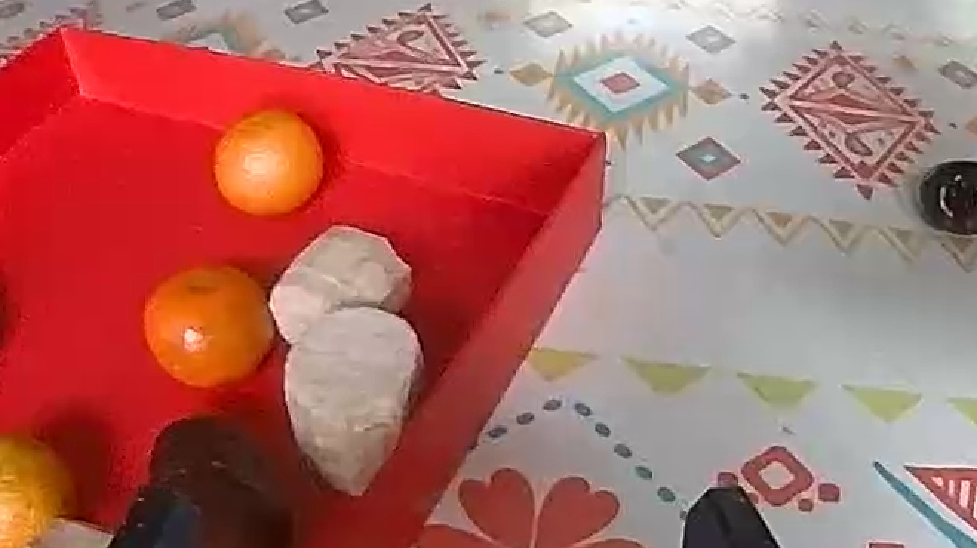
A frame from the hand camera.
[request] When you look at this photo, can you tell me which of the two, the orange near (x=206, y=317) or the red tray near (x=65, y=178), is positioned farther away from the camera that took it? Answer in a sentence.
[reply] Of the orange near (x=206, y=317) and the red tray near (x=65, y=178), the one with the larger depth is the red tray.
[request] how wide the orange near (x=206, y=317) is? In cm, please. Answer in a sentence.
[reply] Edge to edge, the orange near (x=206, y=317) spans 3.3 centimeters.
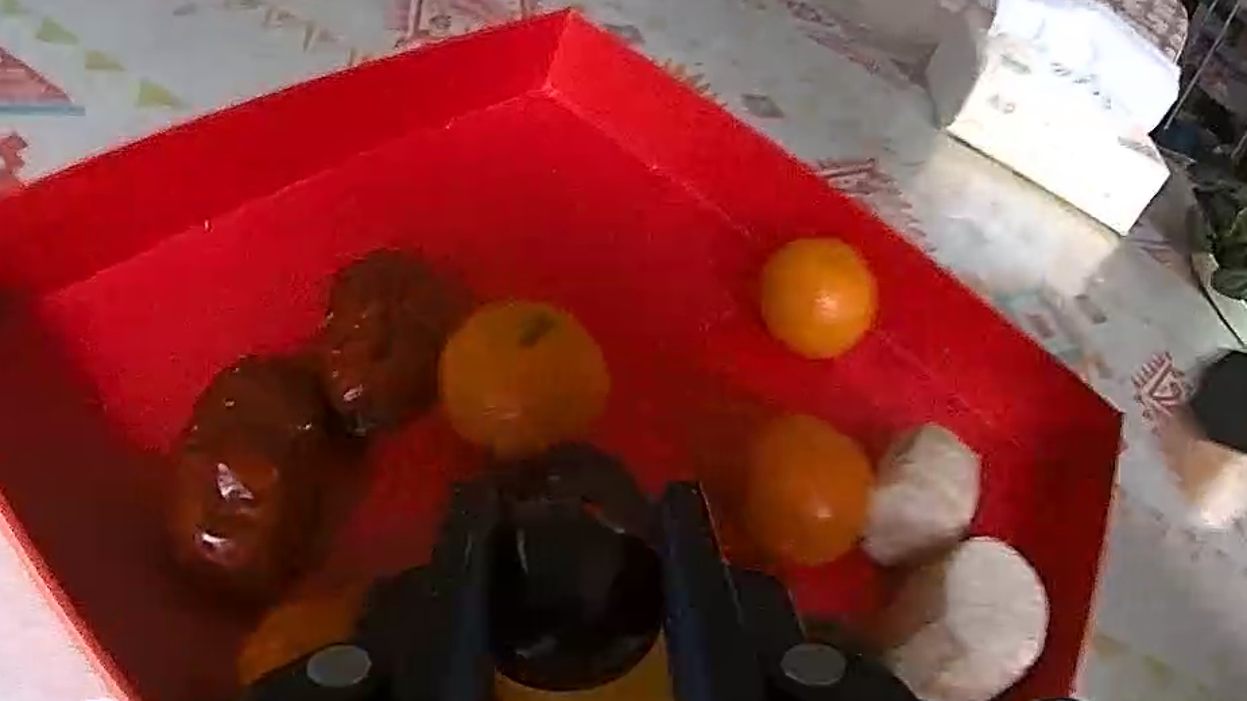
[request] When you look at this photo, can you tell me which of the two, the red tray near (x=531, y=157) or the orange fruit near (x=525, y=382), is positioned farther away from the camera that took it? Answer in a sentence.
[reply] Of the red tray near (x=531, y=157) and the orange fruit near (x=525, y=382), the one with the larger depth is the red tray.
[request] how wide the orange fruit near (x=525, y=382) is? In cm, please. Answer in a sentence.
[reply] Edge to edge, the orange fruit near (x=525, y=382) spans 3.4 centimeters.
